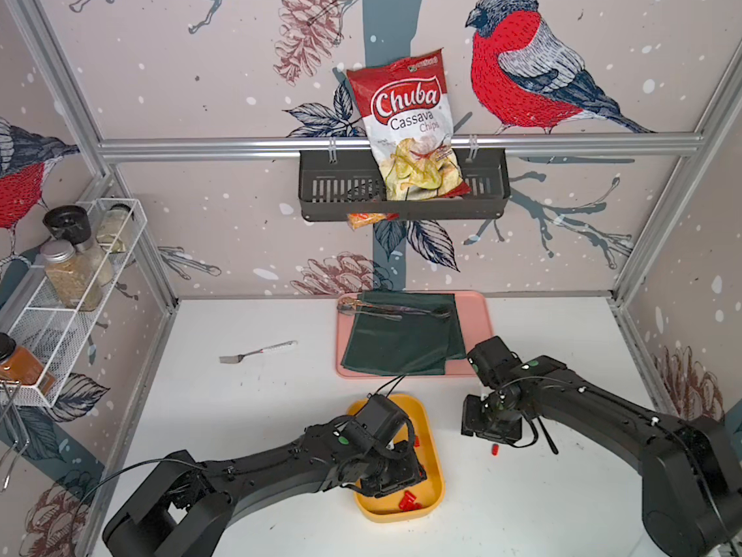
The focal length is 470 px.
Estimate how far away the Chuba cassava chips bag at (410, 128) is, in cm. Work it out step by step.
True span ≈ 24.9 cm
Edges: (394, 58), (426, 199)
Span in the image = √((426 - 394)² + (199 - 58)²) = 145 px
Distance from the camera = focal length · true span / span in the image = 470 · 24.9 / 145 = 80.7 cm
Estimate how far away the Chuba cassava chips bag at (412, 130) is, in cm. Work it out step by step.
True span ≈ 16.0 cm
Edges: (370, 140), (453, 121)
Span in the image = √((453 - 370)² + (140 - 121)²) = 85 px
Distance from the camera = focal length · true span / span in the image = 470 · 16.0 / 85 = 88.5 cm
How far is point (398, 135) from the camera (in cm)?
84.7
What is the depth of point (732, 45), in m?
0.835
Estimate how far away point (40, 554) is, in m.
0.803
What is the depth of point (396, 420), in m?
0.700
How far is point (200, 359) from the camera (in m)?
1.109
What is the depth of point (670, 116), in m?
0.935
